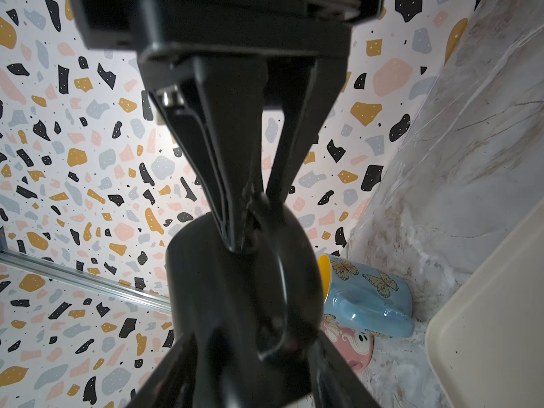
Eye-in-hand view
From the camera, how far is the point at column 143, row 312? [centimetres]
About 66.2 cm from the camera.
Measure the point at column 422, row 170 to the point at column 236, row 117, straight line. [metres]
About 0.385 m.
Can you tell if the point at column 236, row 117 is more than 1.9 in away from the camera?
yes
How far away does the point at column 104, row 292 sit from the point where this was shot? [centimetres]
The point at column 104, row 292 sits about 66.4 cm away.
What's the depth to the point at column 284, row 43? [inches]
Looks like 2.7 in.
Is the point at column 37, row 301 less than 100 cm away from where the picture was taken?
yes
